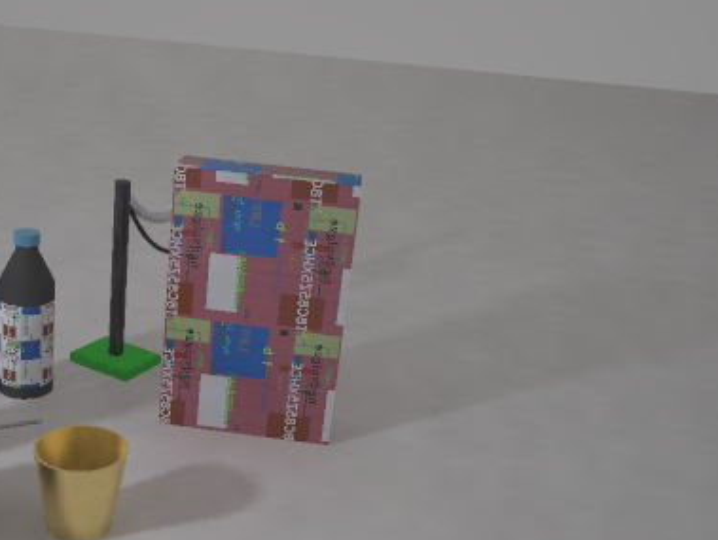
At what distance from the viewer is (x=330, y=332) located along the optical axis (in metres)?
1.014

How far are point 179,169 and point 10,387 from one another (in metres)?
0.344

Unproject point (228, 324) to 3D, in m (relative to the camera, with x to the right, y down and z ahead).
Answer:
(-0.146, 0.061, 1.011)

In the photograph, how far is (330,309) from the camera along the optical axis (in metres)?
1.005

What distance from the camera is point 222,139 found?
2676mm

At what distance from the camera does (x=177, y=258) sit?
98.7 centimetres

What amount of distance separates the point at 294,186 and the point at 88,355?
15.60 inches

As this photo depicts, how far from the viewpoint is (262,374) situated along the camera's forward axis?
1.030 m

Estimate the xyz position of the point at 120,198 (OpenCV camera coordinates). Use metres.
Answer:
(-0.292, -0.088, 1.103)

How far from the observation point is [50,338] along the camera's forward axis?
1.058m

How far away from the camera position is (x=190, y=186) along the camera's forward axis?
962 millimetres

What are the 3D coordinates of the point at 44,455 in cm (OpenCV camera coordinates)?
(-29.3, 17.3, 83.2)

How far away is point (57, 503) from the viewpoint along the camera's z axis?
79.9 cm

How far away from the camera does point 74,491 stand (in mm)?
791
